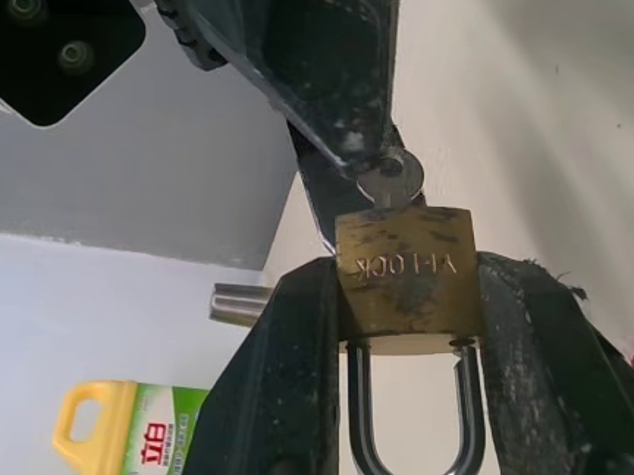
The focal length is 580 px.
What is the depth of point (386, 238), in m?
0.095
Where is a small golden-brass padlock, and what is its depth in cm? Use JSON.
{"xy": [407, 261], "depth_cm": 9.4}
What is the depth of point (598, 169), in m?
0.179
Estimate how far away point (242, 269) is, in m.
0.907
